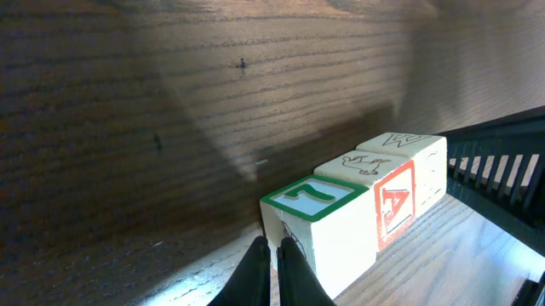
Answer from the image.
Report the depth value at the green-edged block. Use a full sentence.
The green-edged block has a depth from the camera of 3.5 inches.
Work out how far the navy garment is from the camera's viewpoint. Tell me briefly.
No navy garment in view, so I can't say.
